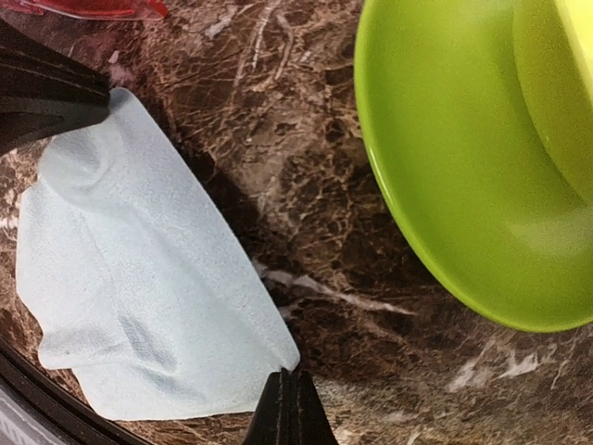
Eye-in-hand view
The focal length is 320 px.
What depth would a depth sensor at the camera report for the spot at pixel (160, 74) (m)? 0.105
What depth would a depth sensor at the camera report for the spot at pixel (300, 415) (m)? 0.067
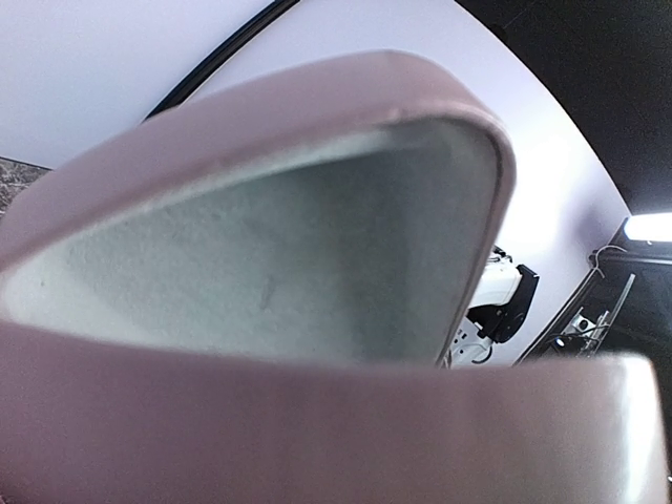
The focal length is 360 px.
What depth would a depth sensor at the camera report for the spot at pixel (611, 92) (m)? 1.949
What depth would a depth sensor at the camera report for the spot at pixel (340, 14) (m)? 0.739
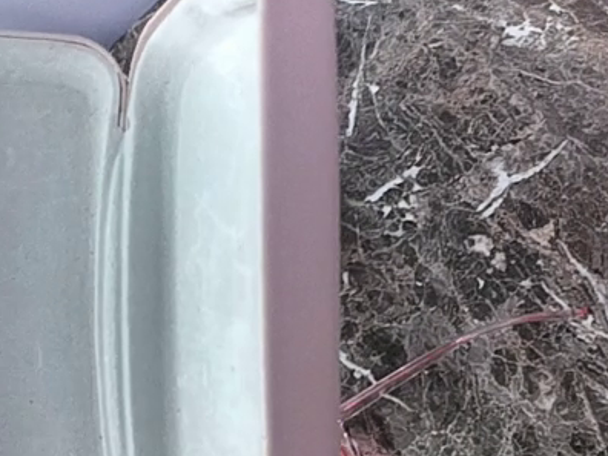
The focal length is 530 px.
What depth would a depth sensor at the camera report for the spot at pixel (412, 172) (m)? 0.323
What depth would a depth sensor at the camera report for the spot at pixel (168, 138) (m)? 0.130
